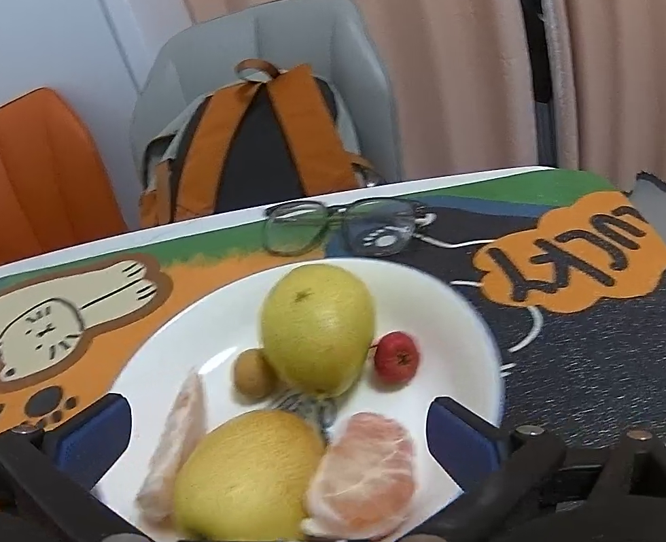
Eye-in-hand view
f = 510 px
Measured from the camera, the peeled pomelo wedge at [362, 466] is 18.7 cm away.
Measured from the camera, the yellow pear at [251, 477] is 16.9 cm away.
Measured from the camera, the white plate at [471, 320] is 24.5 cm away.
Measured from the camera, the big green-yellow pear at [318, 330] is 24.2 cm away.
Measured from the camera, the red berry at [396, 359] is 25.4 cm away.
Measured from the camera, the small brown fruit at [251, 373] is 26.9 cm away.
